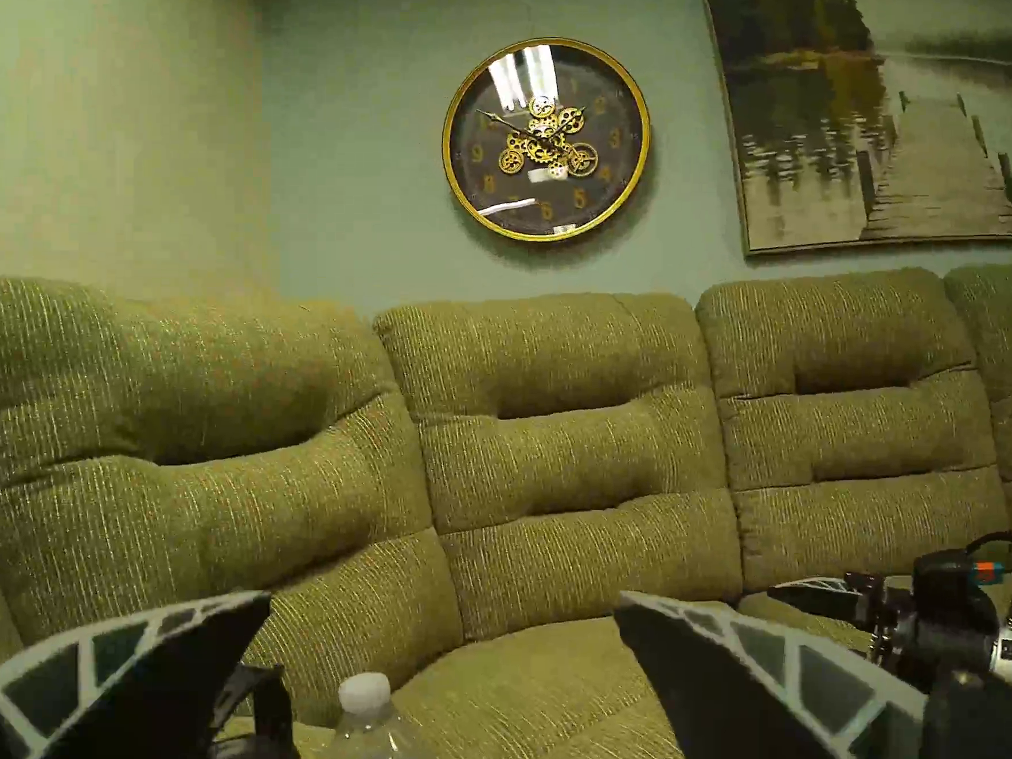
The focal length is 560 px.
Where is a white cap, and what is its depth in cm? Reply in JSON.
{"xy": [366, 691], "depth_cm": 28.5}
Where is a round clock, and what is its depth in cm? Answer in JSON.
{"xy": [544, 142], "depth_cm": 154.6}
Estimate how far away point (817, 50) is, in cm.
129.2
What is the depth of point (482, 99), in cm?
156.7
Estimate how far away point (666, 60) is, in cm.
144.4
